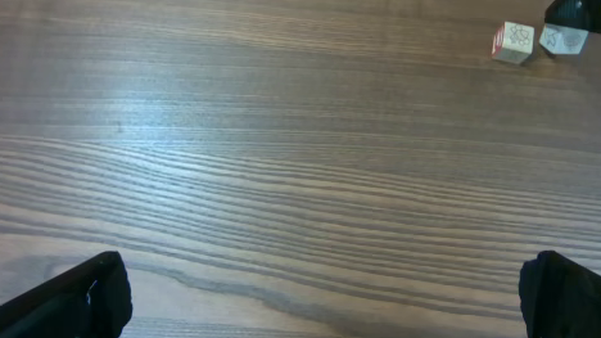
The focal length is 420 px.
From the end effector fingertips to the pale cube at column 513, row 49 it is 14.9in.
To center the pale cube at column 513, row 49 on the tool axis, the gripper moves 7.0in to the right and 1.6in down.
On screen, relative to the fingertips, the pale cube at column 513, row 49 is higher.
